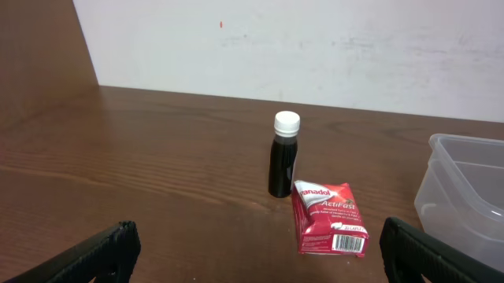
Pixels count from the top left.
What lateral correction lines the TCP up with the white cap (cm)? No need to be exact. 4 centimetres right.
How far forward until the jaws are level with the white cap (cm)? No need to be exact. 21 centimetres.
